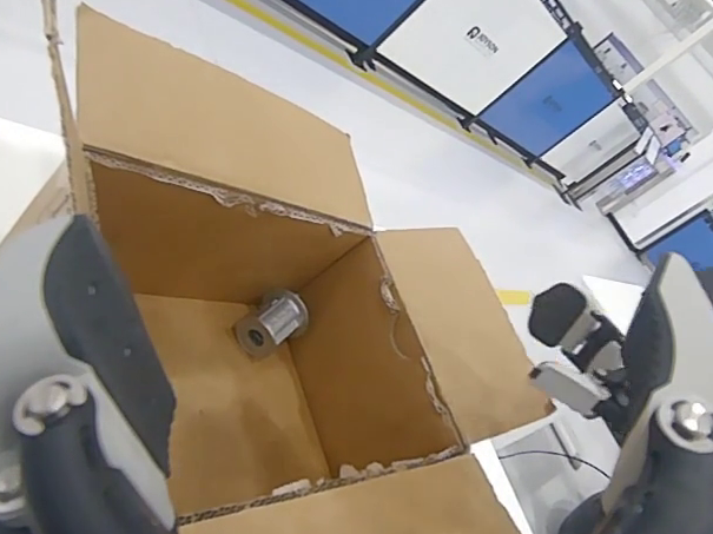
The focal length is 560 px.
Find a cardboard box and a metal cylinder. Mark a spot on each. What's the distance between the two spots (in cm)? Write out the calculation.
Cardboard box: pixel (222, 196), depth ≈ 44.7 cm
Metal cylinder: pixel (279, 317), depth ≈ 56.8 cm
Difference across the image ≈ 11.7 cm
Depth difference = 56.8 - 44.7 = 12.1 cm
Straight-line distance = sqrt(difference across the image^2 + depth difference^2) = sqrt(11.7^2 + 12.1^2) = 16.8 cm
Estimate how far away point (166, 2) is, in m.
2.112
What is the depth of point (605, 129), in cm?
503.8
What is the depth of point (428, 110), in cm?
384.3
